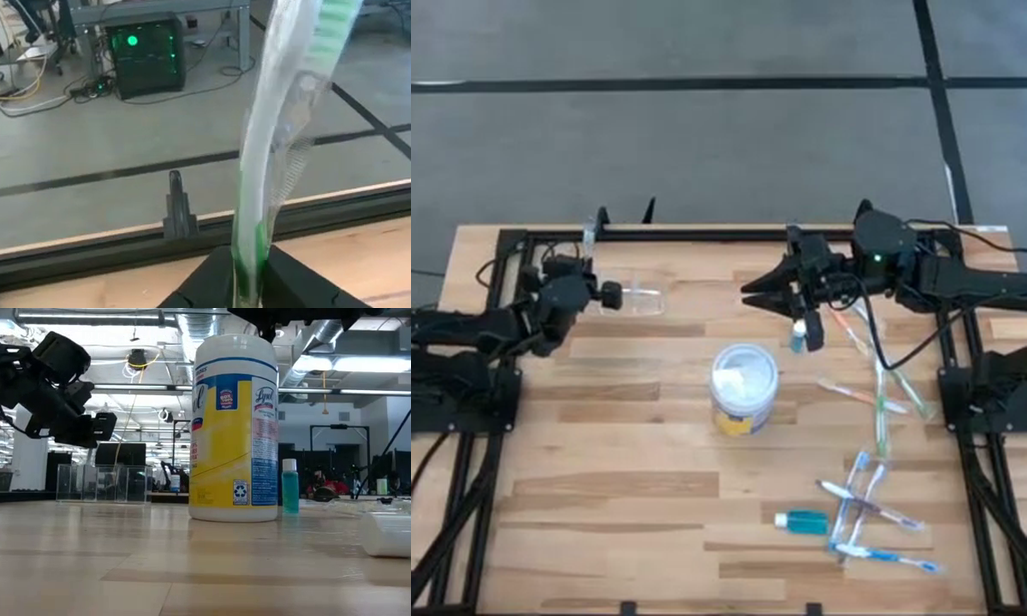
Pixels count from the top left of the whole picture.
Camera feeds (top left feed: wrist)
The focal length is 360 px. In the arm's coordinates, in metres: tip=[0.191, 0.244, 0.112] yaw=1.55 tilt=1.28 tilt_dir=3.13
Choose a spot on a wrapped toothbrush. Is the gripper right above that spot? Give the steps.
Wrapped toothbrush: at (286, 125)
Going straight down, the gripper lands at: (249, 259)
Error right in the image ≈ 0.008 m
Error up in the image ≈ 0.002 m
Image right, in the arm's axes = (cos(yaw), sin(yaw)) = (cos(1.55), sin(1.55)) = (0.021, 1.000)
Image up, in the arm's axes = (-sin(yaw), cos(yaw)) = (-1.000, 0.021)
Move = error right × image right + error up × image up = 0.008 × (0.021, 1.000) + 0.002 × (-1.000, 0.021) = (-0.002, 0.008) m
New position = tip + move = (0.191, 0.244) + (-0.002, 0.008) = (0.189, 0.252) m
Length of the move = √((-0.002)² + 0.008²) = 0.008 m
Lined up (within 0.02 m)? 0.008 < 0.02, so yes
